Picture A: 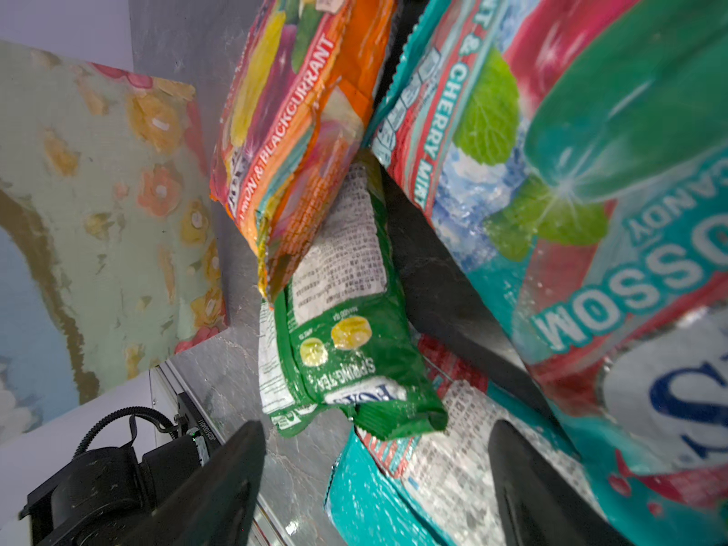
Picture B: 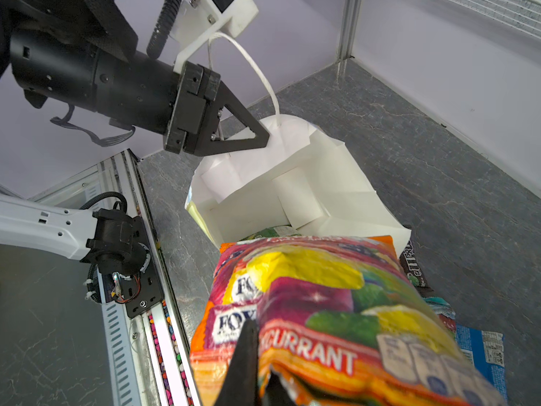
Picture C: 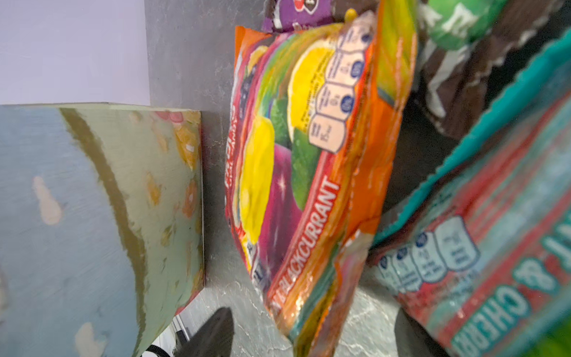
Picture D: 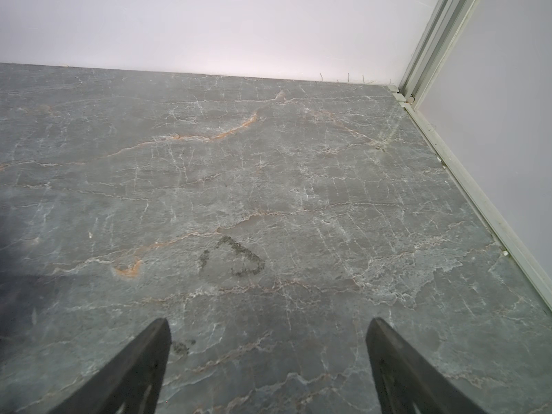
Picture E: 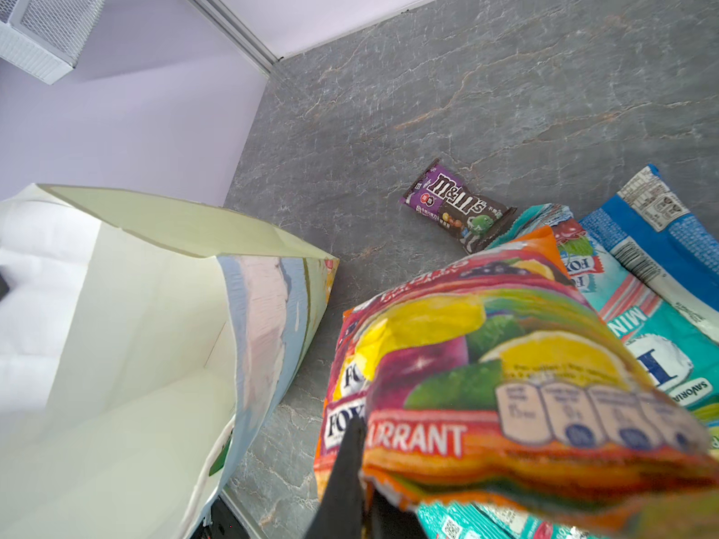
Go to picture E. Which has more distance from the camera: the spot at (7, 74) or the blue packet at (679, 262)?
the spot at (7, 74)

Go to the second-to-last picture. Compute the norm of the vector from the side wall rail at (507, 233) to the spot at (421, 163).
9.8 cm

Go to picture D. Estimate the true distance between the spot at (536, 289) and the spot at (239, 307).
23.2 cm

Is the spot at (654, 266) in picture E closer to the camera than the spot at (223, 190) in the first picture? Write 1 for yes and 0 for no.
0

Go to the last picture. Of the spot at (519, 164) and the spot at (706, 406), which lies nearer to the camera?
the spot at (706, 406)

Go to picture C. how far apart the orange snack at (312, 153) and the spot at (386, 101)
2.4 cm

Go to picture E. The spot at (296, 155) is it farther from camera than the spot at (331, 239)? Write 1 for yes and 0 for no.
1

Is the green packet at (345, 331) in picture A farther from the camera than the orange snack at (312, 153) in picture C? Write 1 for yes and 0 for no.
1

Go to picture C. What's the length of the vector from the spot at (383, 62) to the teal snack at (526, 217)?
4.4 cm

